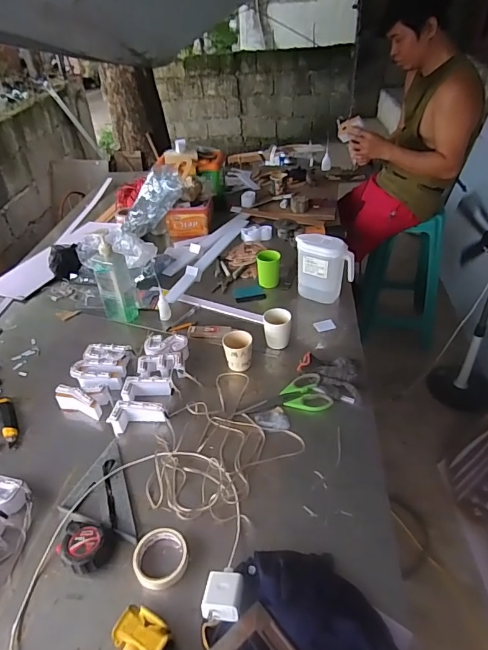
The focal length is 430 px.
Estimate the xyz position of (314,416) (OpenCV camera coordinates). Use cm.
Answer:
(15.9, 20.7, 96.1)

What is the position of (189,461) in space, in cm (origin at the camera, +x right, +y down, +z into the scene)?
(-11.3, 28.0, 87.3)

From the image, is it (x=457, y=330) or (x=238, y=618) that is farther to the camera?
(x=457, y=330)

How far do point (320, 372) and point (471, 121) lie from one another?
1.263m

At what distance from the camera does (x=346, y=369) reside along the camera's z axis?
1.056 meters

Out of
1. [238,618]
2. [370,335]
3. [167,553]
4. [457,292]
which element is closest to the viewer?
[238,618]

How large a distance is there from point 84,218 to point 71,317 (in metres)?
0.832

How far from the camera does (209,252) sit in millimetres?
1572

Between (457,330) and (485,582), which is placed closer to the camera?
(485,582)

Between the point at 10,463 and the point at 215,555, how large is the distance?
500mm

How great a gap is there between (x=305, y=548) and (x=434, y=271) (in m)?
1.626

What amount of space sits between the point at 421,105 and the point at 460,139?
0.741 ft

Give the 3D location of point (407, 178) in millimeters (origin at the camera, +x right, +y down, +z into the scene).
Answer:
(689, -618, 1789)

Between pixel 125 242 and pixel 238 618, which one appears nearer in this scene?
pixel 238 618

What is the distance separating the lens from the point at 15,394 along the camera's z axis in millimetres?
1070

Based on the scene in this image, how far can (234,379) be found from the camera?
107.4cm

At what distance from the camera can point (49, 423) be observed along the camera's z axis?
3.184 ft

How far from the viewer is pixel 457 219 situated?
1.774 meters

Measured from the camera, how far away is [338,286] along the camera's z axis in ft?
4.225

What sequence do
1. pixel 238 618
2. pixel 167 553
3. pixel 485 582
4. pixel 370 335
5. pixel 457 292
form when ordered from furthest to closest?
1. pixel 370 335
2. pixel 457 292
3. pixel 485 582
4. pixel 167 553
5. pixel 238 618

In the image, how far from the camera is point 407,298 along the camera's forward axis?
223.1 centimetres

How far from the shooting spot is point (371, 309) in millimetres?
2276

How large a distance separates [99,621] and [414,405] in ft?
5.007
